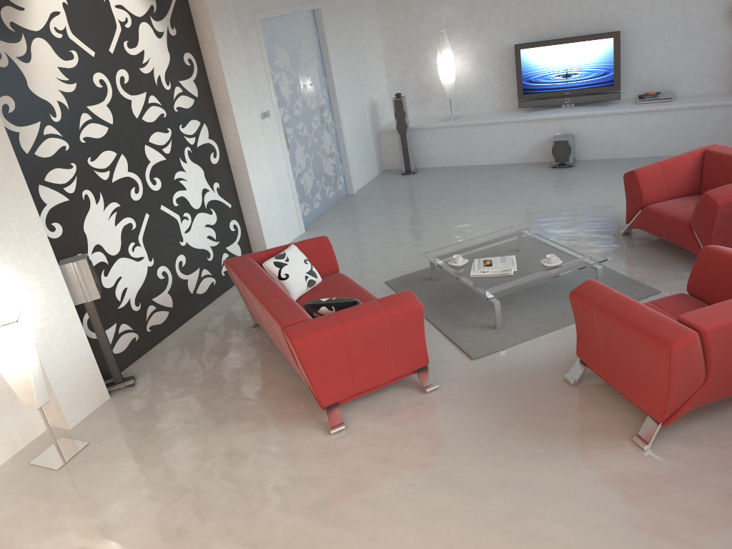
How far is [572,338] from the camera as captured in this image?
463 cm

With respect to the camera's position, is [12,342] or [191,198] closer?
[12,342]

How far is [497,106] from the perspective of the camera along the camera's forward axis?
9426 mm

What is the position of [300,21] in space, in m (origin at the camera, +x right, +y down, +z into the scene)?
(-0.81, -3.12, 7.81)

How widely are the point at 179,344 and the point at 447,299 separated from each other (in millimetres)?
2382

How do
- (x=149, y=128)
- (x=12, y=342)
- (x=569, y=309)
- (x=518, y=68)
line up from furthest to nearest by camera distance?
(x=518, y=68)
(x=149, y=128)
(x=569, y=309)
(x=12, y=342)

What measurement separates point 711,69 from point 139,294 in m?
7.46

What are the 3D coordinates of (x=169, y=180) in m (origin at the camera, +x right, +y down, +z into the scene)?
(-1.78, -0.85, 5.73)

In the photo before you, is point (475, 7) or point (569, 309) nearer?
point (569, 309)

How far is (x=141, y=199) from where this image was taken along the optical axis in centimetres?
545

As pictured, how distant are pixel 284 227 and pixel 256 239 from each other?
0.72m

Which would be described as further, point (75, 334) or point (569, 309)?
point (569, 309)

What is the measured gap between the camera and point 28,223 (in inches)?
168

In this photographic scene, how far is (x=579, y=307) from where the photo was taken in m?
3.90

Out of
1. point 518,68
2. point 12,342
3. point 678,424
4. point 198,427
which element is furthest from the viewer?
point 518,68

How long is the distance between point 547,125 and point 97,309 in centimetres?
630

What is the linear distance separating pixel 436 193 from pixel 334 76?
80.9 inches

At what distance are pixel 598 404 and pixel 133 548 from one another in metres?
2.82

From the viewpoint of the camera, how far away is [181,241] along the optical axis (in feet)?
19.4

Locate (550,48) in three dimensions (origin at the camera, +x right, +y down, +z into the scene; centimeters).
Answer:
(250, -305, 857)

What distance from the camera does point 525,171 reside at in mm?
8635

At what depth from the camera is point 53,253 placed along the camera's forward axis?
4458mm

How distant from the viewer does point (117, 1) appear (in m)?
5.16
